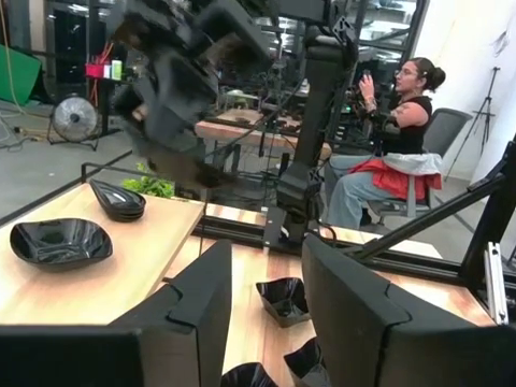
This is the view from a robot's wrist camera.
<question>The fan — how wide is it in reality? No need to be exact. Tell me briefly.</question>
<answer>Approximately 49 cm.</answer>
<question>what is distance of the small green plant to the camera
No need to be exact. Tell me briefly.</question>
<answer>Estimated at 58 cm.</answer>
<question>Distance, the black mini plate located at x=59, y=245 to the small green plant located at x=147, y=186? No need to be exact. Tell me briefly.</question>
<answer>Looks like 25 cm.</answer>
